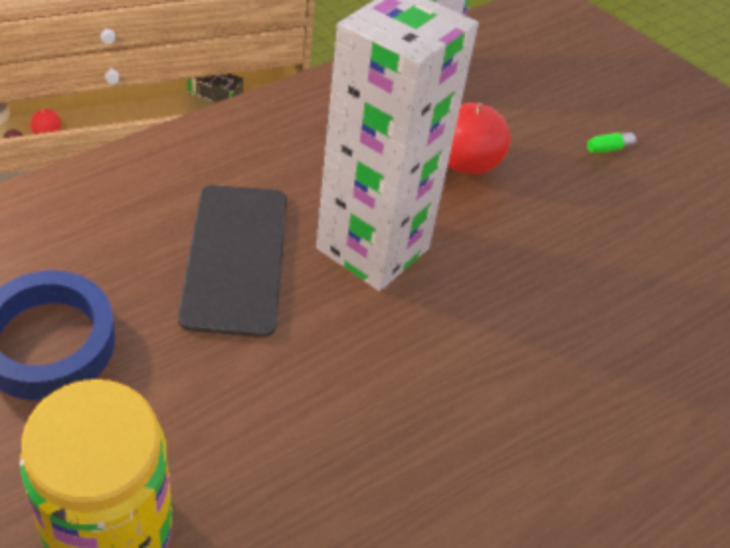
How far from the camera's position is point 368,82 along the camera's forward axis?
620mm

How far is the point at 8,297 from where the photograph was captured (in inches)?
26.41

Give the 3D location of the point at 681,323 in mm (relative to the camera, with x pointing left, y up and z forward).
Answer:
(-234, -34, 762)

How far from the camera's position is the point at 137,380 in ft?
2.185

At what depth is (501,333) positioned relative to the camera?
735 mm

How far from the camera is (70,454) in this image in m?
0.501

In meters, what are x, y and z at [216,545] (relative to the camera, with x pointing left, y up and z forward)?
(0.095, -0.170, 0.595)

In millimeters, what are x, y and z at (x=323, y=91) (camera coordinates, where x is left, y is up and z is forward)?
(41, 181, 912)

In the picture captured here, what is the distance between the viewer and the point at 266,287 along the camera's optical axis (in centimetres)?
72.7

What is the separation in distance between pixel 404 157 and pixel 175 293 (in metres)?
0.216

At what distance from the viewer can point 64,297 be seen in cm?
69.6

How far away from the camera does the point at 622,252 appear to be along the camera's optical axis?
0.806 metres

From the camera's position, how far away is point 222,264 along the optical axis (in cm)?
73.8
